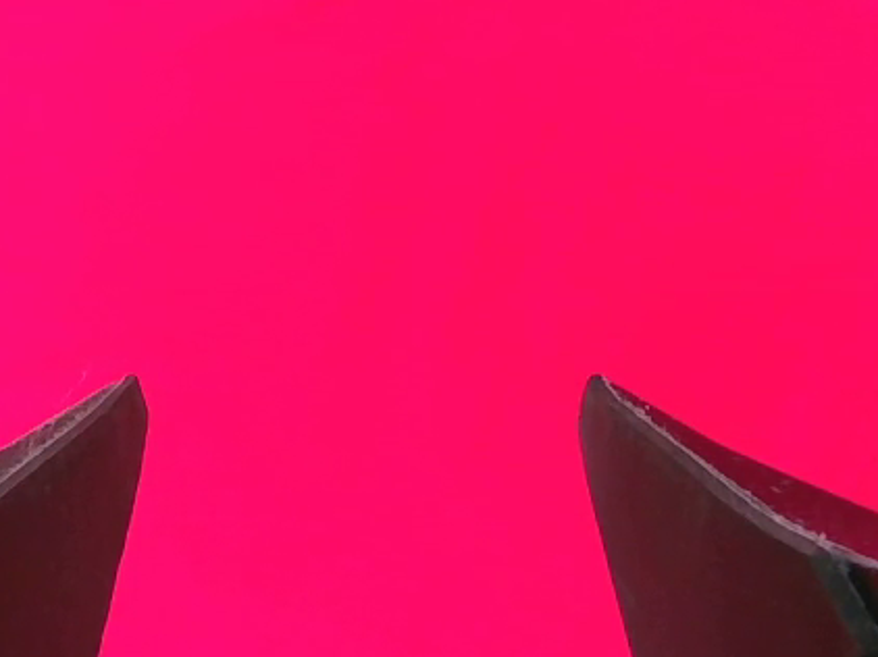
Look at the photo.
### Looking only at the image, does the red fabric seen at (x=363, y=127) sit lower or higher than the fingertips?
Higher

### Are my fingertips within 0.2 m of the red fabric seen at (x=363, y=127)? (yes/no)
Yes

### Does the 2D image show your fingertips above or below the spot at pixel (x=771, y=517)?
Above

